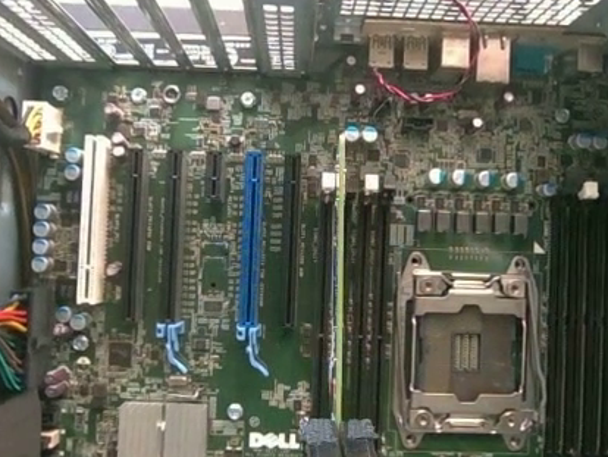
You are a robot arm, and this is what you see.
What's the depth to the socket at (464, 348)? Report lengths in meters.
0.308

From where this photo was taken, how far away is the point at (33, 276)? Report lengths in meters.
0.305

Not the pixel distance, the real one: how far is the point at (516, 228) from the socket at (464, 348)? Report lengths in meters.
0.070

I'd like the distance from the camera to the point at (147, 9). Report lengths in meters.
0.230

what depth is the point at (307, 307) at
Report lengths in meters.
0.310

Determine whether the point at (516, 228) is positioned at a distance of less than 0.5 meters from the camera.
Yes.

